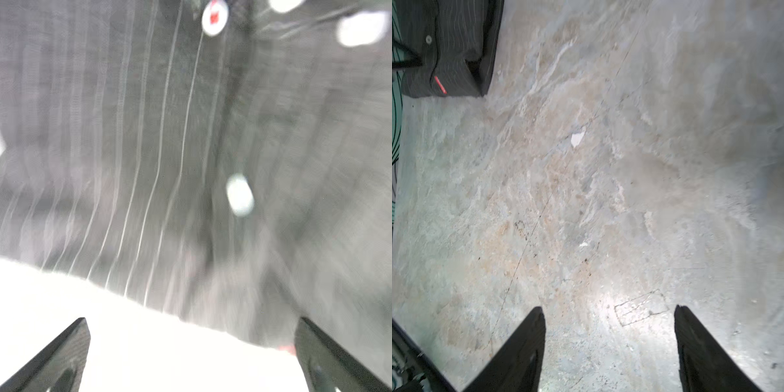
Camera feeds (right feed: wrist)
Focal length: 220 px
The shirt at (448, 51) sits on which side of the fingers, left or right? left
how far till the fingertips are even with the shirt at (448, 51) 33.8 cm in the pointing direction.
